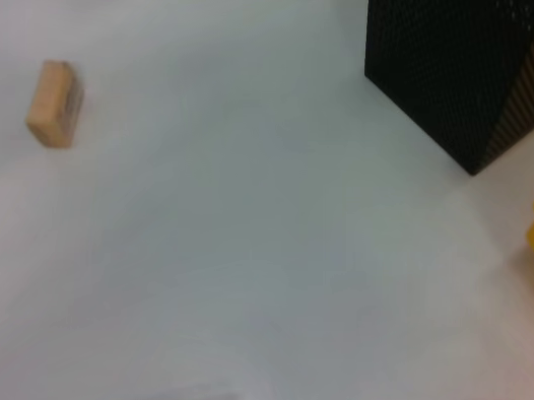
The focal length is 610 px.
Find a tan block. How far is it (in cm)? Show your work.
Location: (51, 120)
Edge pixels: (44, 146), (66, 62)
Size in the image = √((66 - 44)² + (146 - 62)²) = 87 px
Real size ≈ 3.7 cm
Depth = focal length × real size / size in the image = 610 × 3.7 / 87 = 25.9 cm
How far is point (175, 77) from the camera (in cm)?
28.9
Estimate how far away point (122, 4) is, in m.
0.31
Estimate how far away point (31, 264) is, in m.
0.25
